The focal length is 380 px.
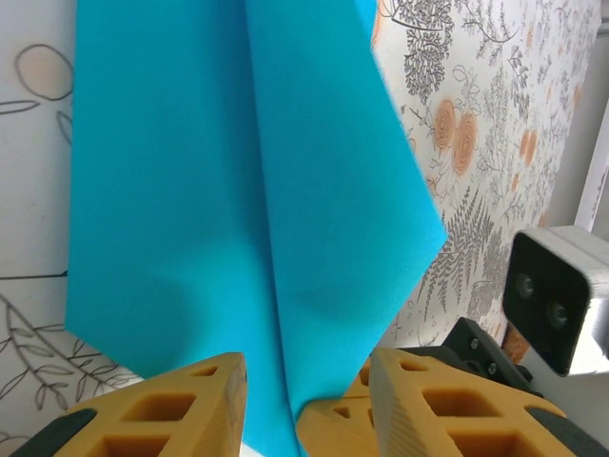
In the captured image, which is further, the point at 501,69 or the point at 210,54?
the point at 501,69

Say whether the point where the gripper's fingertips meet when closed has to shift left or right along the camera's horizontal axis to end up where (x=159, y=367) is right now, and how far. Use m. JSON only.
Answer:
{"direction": "left", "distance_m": 0.039}

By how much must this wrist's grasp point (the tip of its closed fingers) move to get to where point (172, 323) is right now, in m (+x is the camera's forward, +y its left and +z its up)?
(0.003, 0.035, 0.010)

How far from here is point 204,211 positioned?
0.096 metres

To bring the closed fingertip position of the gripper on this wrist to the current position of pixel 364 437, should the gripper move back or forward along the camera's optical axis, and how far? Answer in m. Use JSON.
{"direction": "forward", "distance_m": 0.029}

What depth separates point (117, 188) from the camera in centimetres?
8.0

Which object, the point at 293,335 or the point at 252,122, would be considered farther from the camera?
the point at 293,335

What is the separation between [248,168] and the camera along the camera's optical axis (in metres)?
0.103

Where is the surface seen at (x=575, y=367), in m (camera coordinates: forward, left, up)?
(0.124, -0.092, -0.046)

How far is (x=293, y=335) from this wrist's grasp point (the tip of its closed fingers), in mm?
29

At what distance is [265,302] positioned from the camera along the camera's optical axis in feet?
0.388

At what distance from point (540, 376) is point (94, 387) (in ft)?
0.527

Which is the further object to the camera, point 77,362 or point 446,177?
point 446,177

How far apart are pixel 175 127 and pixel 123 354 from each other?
56 millimetres

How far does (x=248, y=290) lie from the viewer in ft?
0.368

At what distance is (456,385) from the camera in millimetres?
71

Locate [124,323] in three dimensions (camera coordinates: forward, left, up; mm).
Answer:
(88, 42, -22)

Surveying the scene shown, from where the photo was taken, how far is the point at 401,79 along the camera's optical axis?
16.2 cm

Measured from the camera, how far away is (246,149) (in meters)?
0.101

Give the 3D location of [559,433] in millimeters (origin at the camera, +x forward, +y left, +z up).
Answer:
(55, -38, -31)

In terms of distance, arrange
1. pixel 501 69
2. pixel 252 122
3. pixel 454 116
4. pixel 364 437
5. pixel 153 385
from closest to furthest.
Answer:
pixel 153 385, pixel 252 122, pixel 364 437, pixel 454 116, pixel 501 69

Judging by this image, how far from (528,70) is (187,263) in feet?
1.161

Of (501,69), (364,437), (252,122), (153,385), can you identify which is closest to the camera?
(153,385)

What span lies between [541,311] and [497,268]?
0.291 meters

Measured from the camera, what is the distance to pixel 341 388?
13.4 cm

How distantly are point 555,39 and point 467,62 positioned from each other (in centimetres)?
24.6

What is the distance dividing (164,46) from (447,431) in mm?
91
